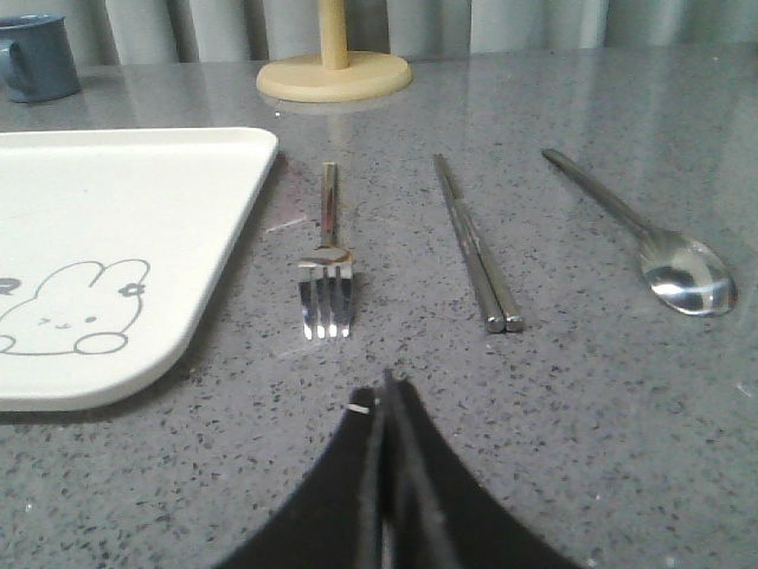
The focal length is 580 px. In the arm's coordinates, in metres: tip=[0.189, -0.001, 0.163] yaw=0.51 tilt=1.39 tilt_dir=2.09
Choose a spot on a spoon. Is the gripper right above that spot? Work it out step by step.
Spoon: pixel (682, 272)
Spot straight below the gripper: below the picture
Gap right in the picture ≈ 0.125 m
Gap up in the picture ≈ 0.134 m
Picture right, in the arm's axes = (cos(yaw), sin(yaw)) = (cos(0.51), sin(0.51)) = (0.873, 0.488)
Picture up, in the arm's axes = (-sin(yaw), cos(yaw)) = (-0.488, 0.873)
Move = gap right * picture right + gap up * picture up = 0.125 * (0.873, 0.488) + 0.134 * (-0.488, 0.873) = (0.044, 0.178) m
New position = tip + move = (0.189, -0.001) + (0.044, 0.178) = (0.233, 0.177) m
Length of the move = sqrt(0.044^2 + 0.178^2) = 0.183 m
Lined up (within 0.02 m)? 0.183 >= 0.02, so no
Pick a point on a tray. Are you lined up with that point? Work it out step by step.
Tray: pixel (122, 222)
Spot straight below the gripper: below the picture
Gap right in the picture ≈ -0.148 m
Gap up in the picture ≈ 0.207 m
Picture right, in the arm's axes = (cos(yaw), sin(yaw)) = (cos(0.51), sin(0.51)) = (0.873, 0.488)
Picture up, in the arm's axes = (-sin(yaw), cos(yaw)) = (-0.488, 0.873)
Move = gap right * picture right + gap up * picture up = -0.148 * (0.873, 0.488) + 0.207 * (-0.488, 0.873) = (-0.230, 0.108) m
New position = tip + move = (0.189, -0.001) + (-0.230, 0.108) = (-0.041, 0.107) m
Length of the move = sqrt((-0.230)^2 + 0.108^2) = 0.254 m
Lined up (within 0.02 m)? 0.254 >= 0.02, so no
